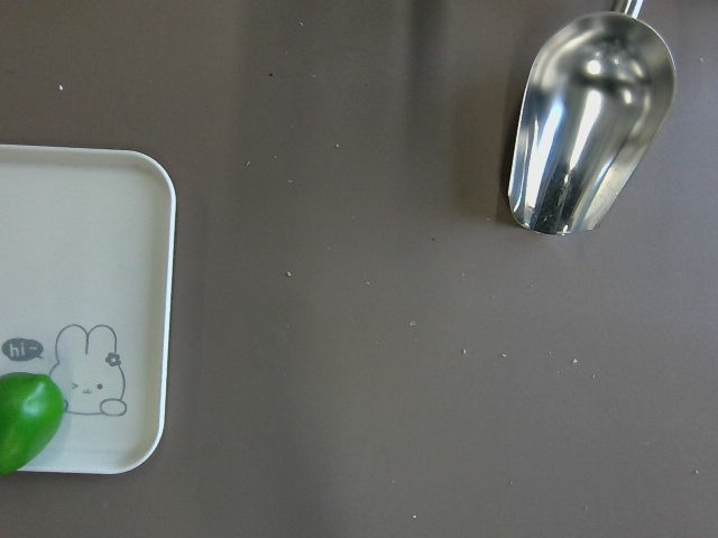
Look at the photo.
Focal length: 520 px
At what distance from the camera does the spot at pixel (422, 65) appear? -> That's 0.382 m.
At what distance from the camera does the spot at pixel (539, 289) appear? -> That's 0.380 m.
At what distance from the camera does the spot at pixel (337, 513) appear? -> That's 0.369 m.
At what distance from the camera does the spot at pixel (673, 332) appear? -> That's 0.383 m.
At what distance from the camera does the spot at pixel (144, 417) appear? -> That's 0.364 m.
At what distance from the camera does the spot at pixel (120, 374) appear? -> That's 0.365 m.
